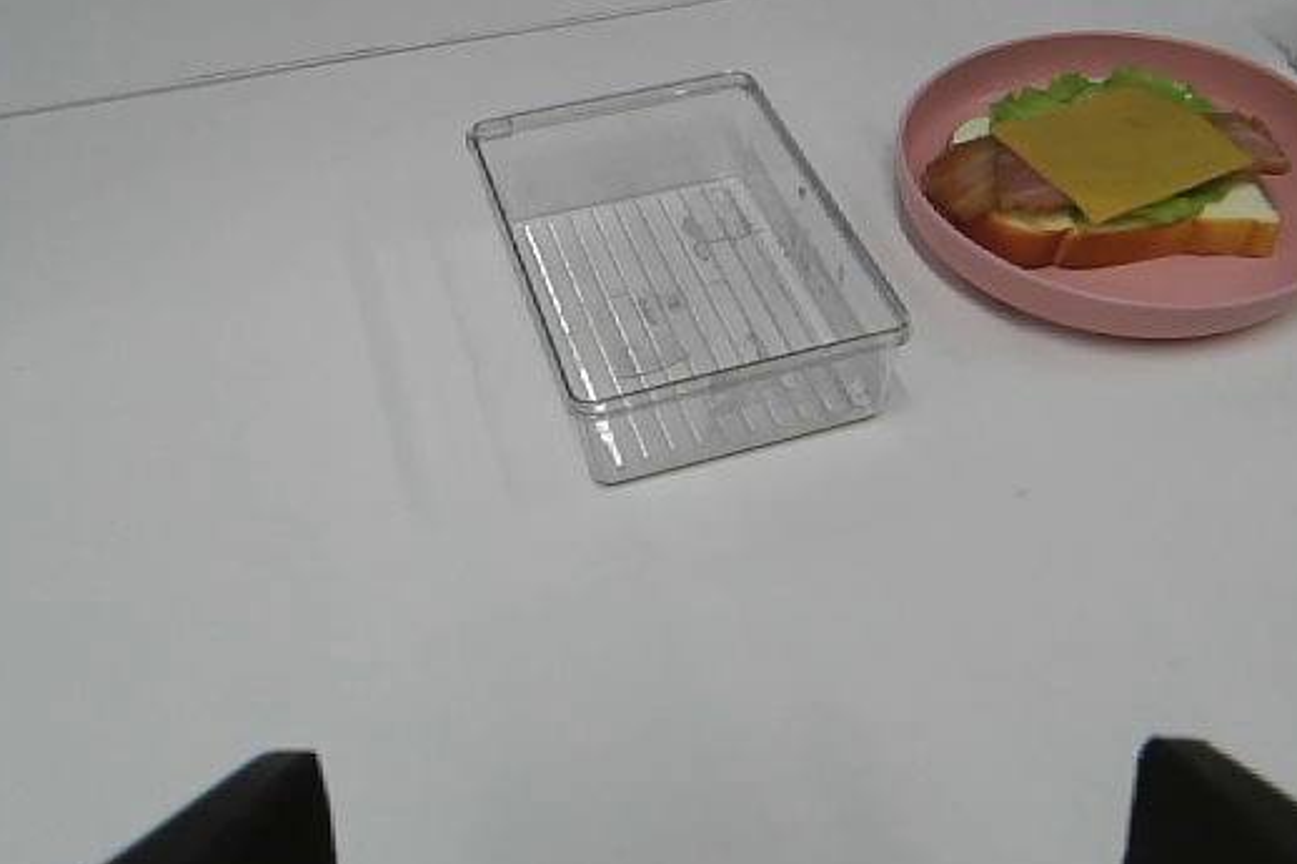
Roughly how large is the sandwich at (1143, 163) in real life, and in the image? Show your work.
Actual size ≈ 16.5 cm
Opposite edges: (922, 178), (1286, 155)
Size in the image = √((1286 − 922)² + (178 − 155)²) = 365 px
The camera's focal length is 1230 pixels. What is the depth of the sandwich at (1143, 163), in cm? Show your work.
Distance from the camera = focal length × actual size / size in the image = 1230 × 16.5 / 365 = 55.6 cm
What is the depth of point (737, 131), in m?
0.578
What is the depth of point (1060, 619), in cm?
43.3
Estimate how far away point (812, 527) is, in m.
0.461
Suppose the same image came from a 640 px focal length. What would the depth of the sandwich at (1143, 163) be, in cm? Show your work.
Distance from the camera = focal length × actual size / size in the image = 640 × 16.5 / 365 = 28.9 cm
